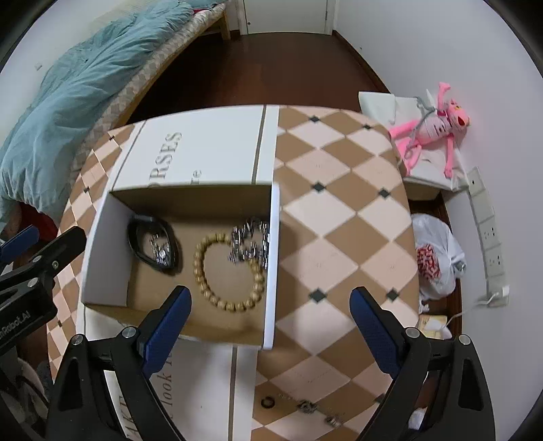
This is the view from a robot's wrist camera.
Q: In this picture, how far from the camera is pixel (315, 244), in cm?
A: Looks like 21.0 cm.
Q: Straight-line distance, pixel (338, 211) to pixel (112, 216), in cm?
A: Around 24.6 cm.
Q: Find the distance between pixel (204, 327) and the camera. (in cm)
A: Pixel (204, 327) sits about 17.3 cm away.
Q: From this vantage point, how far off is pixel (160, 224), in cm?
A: Roughly 19.8 cm.
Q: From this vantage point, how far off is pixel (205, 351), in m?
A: The depth is 0.178 m.
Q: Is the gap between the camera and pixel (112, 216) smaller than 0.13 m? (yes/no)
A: no
